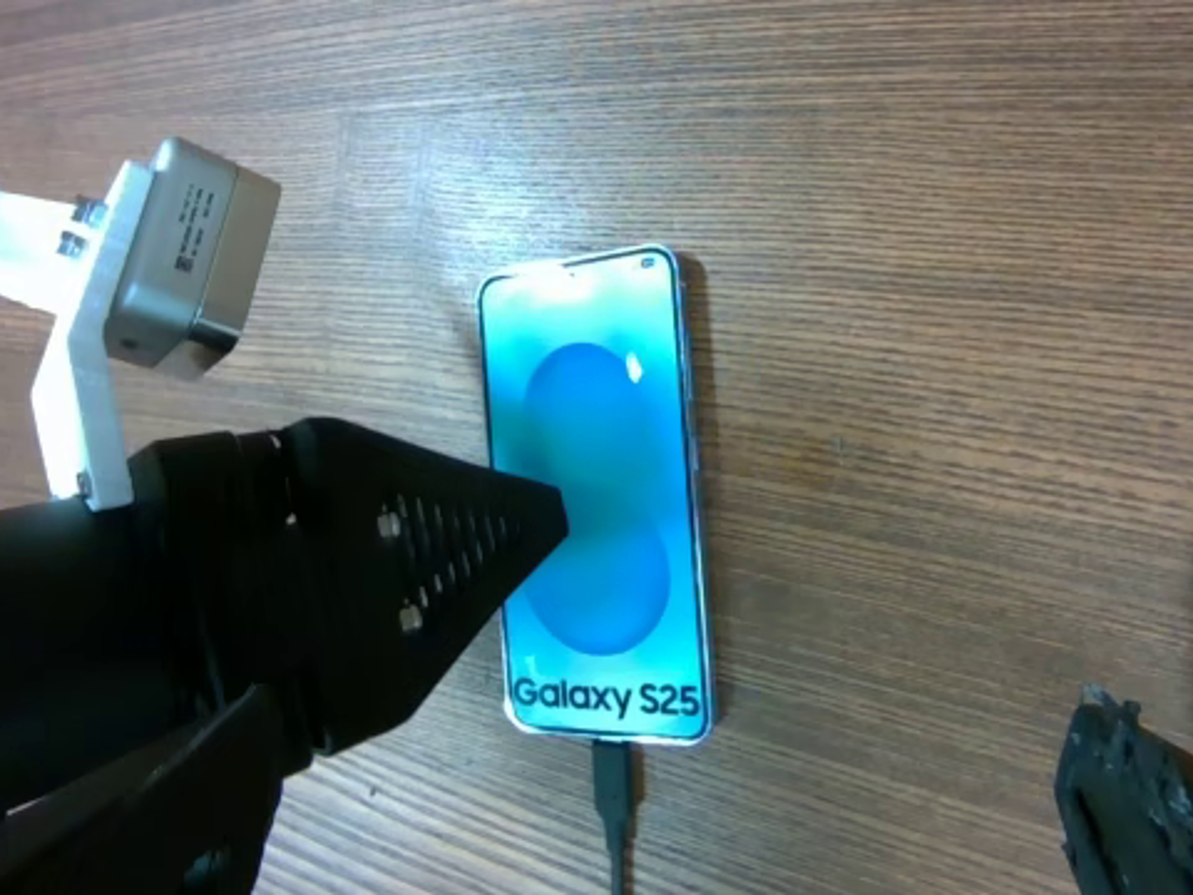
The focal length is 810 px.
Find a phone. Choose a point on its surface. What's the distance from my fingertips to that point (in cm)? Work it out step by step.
Where the fingertips would meet: at (671, 742), depth ≈ 9.5 cm
Phone: at (585, 314), depth ≈ 24.4 cm
Ahead = object depth − fingertip depth = 24.4 − 9.5 = 14.9 cm
Right of the fingertips ≈ -2.6 cm
Down from the fingertips ≈ -7.4 cm
Total distance = √(ahead² + right² + down²) = √(14.9² + (-2.6)² + (-7.4)²) = 16.8 cm
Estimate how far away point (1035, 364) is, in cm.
20.8
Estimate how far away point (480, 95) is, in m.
0.27
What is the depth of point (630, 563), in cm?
24.2
